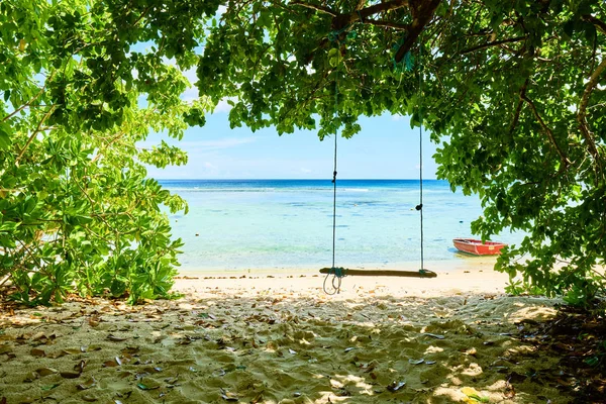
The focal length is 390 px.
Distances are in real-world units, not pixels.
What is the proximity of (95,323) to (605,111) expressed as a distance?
530 cm

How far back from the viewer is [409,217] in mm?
27531

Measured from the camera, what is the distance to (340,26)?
10.0 feet

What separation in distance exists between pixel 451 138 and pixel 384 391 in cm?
289

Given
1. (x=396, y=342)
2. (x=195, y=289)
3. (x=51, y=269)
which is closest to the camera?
(x=396, y=342)

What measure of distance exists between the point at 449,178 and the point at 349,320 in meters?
2.03

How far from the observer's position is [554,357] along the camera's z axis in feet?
10.1

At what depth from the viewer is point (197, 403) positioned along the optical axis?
243 cm

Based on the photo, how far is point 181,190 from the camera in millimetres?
56281

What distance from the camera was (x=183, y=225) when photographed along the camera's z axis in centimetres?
2297

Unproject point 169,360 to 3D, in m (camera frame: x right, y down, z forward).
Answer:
(-1.05, 1.24, 3.03)

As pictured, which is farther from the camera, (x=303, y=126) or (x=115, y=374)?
(x=303, y=126)

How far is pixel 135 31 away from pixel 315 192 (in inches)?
2004

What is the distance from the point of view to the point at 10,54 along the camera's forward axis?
3.36m

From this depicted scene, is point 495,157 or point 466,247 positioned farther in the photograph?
point 466,247

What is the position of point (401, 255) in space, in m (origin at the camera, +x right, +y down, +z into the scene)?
(3.95, 2.13, 15.46)

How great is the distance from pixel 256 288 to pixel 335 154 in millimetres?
3689

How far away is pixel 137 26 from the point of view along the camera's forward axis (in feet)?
9.39

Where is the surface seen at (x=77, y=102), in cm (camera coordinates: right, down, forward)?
(-203, -89, 346)

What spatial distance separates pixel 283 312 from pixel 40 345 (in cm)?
249

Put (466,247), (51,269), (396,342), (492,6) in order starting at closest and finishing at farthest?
(492,6) < (396,342) < (51,269) < (466,247)

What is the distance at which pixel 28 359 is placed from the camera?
2.87 metres

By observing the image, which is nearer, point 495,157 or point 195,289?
point 495,157
